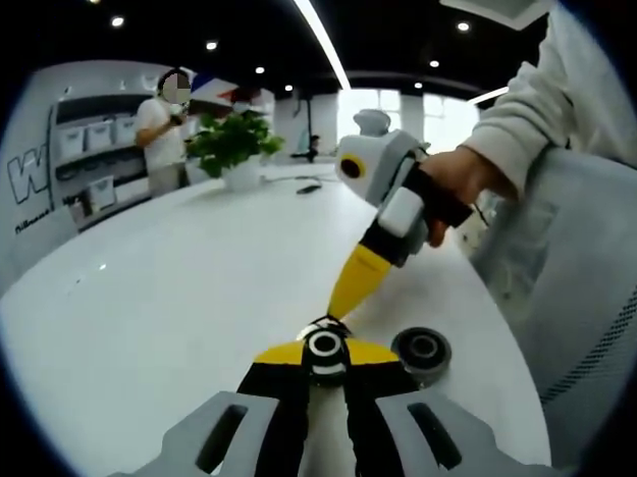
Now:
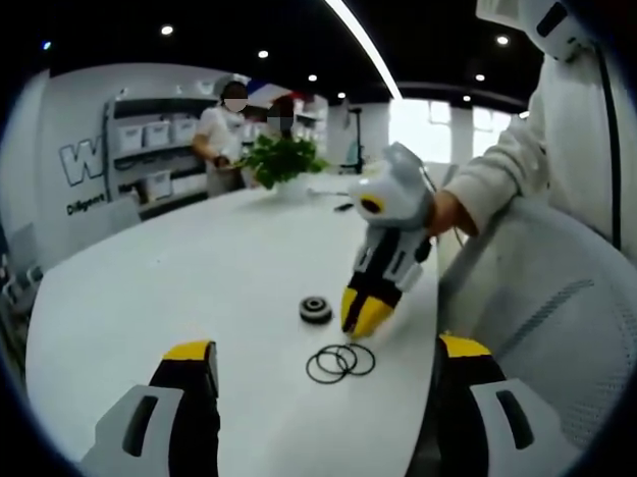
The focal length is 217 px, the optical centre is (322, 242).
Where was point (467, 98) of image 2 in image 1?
[418, 85]
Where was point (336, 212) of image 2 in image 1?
[299, 195]
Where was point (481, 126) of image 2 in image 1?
[432, 113]
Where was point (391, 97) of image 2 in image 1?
[340, 87]
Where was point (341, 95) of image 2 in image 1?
[289, 87]
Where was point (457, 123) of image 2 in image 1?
[407, 111]
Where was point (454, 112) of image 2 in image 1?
[404, 100]
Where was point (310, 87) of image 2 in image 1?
[257, 80]
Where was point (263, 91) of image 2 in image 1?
[209, 86]
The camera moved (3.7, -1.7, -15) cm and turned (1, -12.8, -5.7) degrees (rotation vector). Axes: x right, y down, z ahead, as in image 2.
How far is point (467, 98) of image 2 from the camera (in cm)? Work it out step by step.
Same point in image 1: (418, 85)
Lens distortion: too large to triangulate
Depth ≈ 324.8 cm
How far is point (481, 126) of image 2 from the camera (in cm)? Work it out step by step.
Same point in image 1: (432, 113)
Lens distortion: too large to triangulate
Depth ≈ 348.5 cm
